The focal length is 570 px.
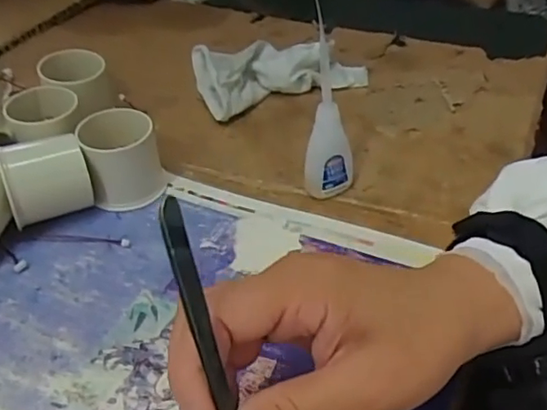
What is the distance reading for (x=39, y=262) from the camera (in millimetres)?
353

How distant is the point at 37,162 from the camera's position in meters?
0.35

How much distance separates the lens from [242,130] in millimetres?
469

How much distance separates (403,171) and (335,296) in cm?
23.7

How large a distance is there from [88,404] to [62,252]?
0.11m

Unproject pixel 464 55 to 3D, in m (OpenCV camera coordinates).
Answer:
(0.189, -0.149, 0.562)

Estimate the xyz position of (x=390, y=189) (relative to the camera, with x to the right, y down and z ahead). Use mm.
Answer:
(83, -11, 400)

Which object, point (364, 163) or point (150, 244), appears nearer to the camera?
point (150, 244)

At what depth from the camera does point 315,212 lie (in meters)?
0.38

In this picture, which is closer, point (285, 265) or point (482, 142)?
point (285, 265)

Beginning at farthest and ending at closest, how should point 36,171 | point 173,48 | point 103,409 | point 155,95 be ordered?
point 173,48 > point 155,95 > point 36,171 > point 103,409

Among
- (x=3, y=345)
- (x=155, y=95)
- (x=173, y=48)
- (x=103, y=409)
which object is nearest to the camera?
(x=103, y=409)

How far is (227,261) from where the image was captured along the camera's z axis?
35.2cm

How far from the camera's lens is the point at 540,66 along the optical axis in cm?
53.6

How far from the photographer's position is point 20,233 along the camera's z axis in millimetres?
368

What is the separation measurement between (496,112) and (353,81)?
5.01 inches

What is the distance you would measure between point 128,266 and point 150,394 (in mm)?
91

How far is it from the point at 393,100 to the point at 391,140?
0.206 feet

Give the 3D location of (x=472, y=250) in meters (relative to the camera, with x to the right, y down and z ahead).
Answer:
(0.089, 0.020, 0.253)

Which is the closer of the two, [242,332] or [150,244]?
[242,332]

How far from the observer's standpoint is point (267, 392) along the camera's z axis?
0.19m

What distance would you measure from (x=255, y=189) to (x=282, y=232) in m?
0.05

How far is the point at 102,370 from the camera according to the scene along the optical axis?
0.968ft
